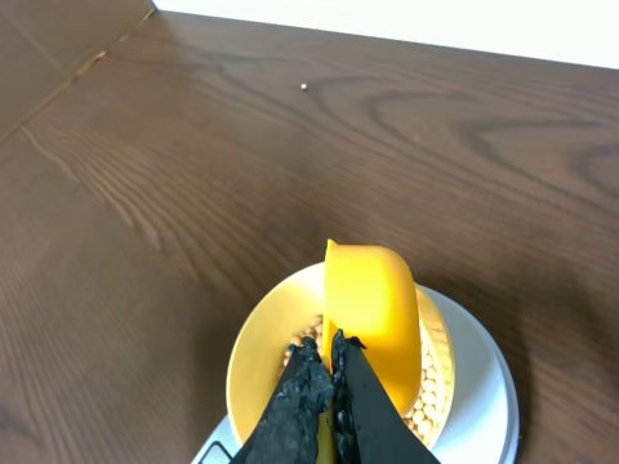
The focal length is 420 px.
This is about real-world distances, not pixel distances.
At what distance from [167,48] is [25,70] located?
0.245 metres

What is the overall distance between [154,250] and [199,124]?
18.7 centimetres

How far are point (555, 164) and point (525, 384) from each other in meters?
0.173

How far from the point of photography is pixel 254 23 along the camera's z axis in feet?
2.082

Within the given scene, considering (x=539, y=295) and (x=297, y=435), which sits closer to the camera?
(x=297, y=435)

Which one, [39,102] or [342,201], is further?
[39,102]

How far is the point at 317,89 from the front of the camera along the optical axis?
48.2 cm

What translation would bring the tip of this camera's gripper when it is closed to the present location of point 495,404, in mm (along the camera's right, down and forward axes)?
(95, 54, 118)

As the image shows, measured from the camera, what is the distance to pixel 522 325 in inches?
10.40

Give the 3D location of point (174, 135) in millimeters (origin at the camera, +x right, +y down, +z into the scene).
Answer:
(-172, -123, 535)

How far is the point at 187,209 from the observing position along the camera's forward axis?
44.5cm

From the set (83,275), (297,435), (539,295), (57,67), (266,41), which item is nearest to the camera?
(297,435)

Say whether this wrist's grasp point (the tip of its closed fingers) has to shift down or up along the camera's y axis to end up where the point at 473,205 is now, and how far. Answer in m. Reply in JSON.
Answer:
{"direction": "up", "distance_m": 0.055}

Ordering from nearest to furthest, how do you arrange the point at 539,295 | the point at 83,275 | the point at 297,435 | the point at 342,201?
the point at 297,435 → the point at 539,295 → the point at 342,201 → the point at 83,275

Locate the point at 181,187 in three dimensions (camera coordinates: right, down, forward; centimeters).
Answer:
(-14.4, -5.0, 47.0)

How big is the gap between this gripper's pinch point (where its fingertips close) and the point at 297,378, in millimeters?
13

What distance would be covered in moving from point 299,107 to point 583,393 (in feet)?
1.228

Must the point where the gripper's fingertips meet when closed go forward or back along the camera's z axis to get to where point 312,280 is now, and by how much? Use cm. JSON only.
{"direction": "forward", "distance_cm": 14.7}

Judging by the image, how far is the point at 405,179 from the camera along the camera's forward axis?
0.364m

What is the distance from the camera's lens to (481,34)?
407 mm

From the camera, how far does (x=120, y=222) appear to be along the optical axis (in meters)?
0.473

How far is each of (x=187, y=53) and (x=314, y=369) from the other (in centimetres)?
67.9

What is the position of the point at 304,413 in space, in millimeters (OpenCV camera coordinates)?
(-1, 31, 72)

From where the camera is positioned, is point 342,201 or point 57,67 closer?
point 342,201

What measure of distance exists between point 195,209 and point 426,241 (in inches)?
9.55

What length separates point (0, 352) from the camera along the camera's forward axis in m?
0.425

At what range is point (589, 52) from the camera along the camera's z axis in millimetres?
353
